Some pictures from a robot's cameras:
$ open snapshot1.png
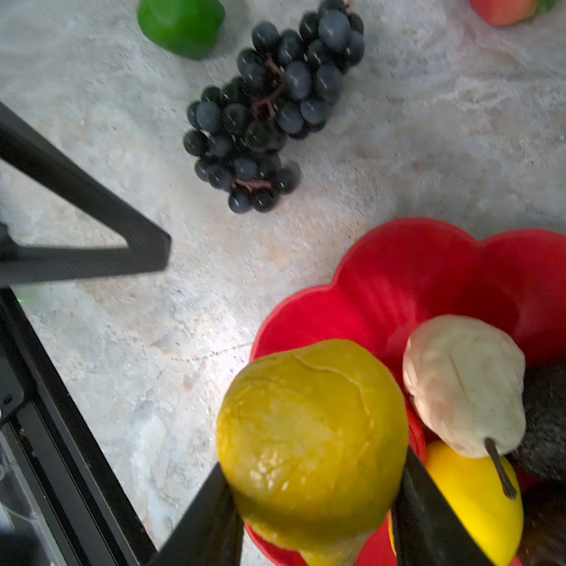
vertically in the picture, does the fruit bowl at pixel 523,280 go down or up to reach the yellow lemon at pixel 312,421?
down
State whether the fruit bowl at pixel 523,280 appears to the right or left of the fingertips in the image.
right
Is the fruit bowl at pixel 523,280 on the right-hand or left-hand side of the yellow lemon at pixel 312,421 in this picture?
right
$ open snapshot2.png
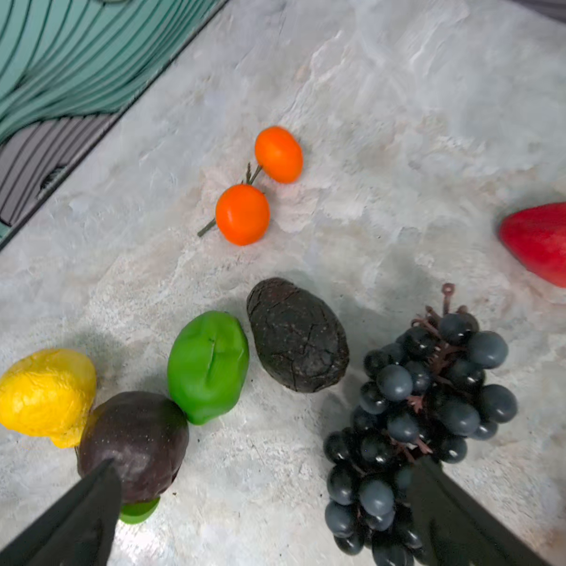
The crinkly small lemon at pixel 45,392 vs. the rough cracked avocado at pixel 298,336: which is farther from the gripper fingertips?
crinkly small lemon
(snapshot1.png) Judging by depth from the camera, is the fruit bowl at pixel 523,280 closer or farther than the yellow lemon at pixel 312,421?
farther
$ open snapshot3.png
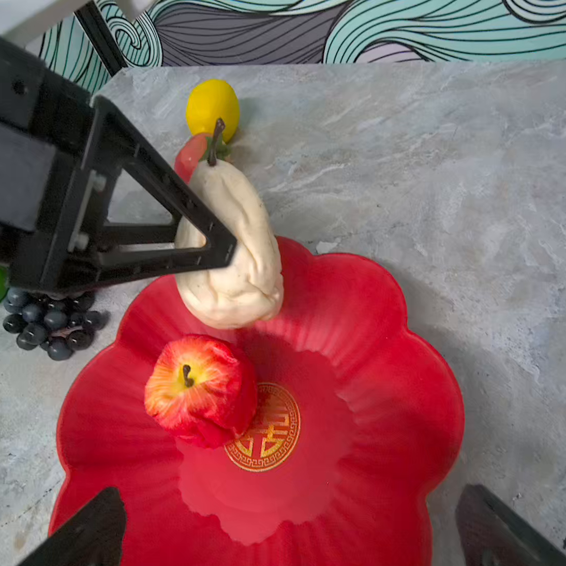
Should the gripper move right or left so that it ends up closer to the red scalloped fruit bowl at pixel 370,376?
right
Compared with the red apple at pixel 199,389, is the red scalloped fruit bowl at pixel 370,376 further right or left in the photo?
right
